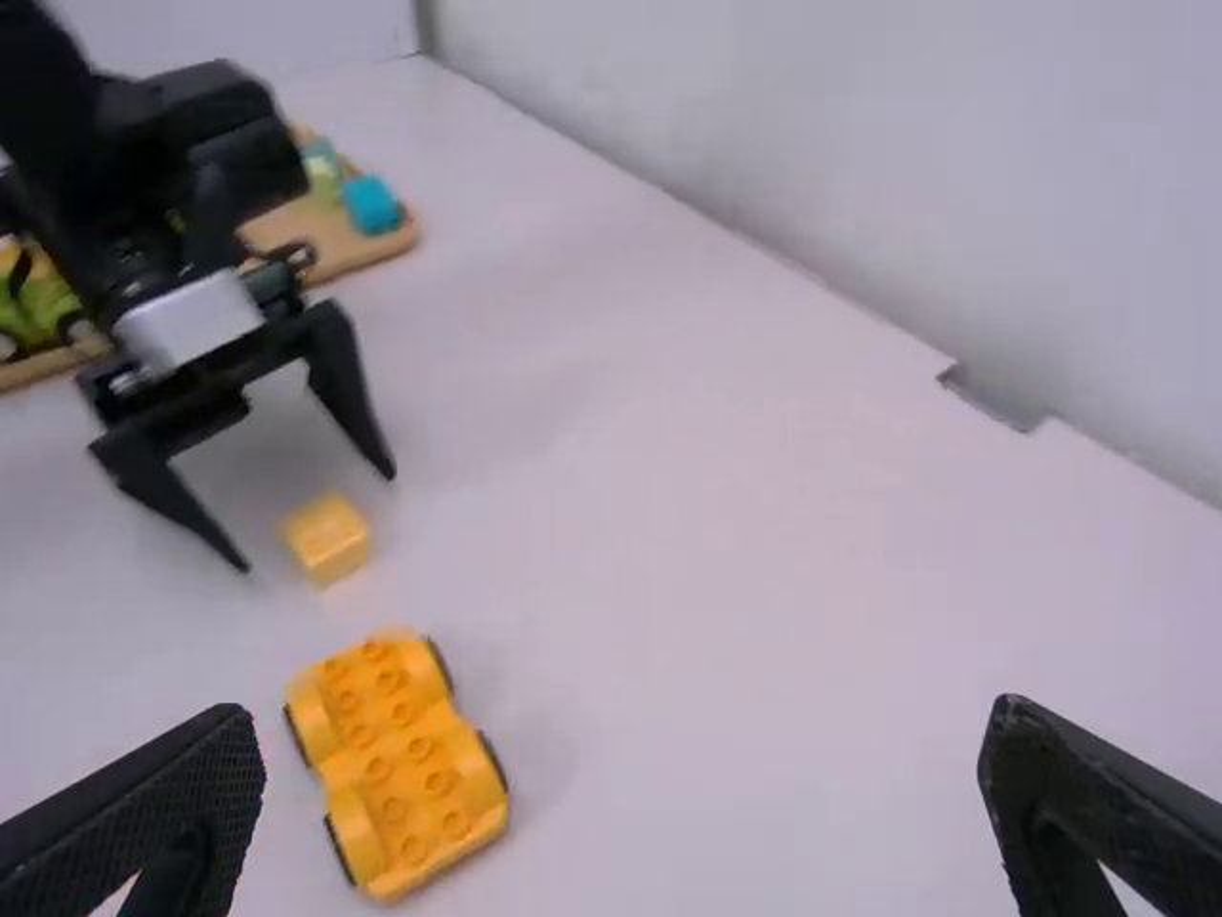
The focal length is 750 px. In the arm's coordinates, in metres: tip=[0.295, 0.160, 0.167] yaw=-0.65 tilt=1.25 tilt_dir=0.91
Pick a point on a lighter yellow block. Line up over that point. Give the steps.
Lighter yellow block: at (325, 533)
Where the gripper would land: below the image
Error right in the image ≈ -0.130 m
Error up in the image ≈ 0.185 m
Image right, in the arm's axes = (cos(yaw), sin(yaw)) = (cos(-0.65), sin(-0.65)) = (0.796, -0.605)
Image up, in the arm's axes = (-sin(yaw), cos(yaw)) = (0.605, 0.796)
Move = error right * image right + error up * image up = -0.130 * (0.796, -0.605) + 0.185 * (0.605, 0.796) = (0.008, 0.226) m
New position = tip + move = (0.295, 0.160) + (0.008, 0.226) = (0.303, 0.386) m
Length of the move = sqrt(0.008^2 + 0.226^2) = 0.226 m
Lined up to begin with (within 0.02 m)? 0.226 >= 0.02, so no
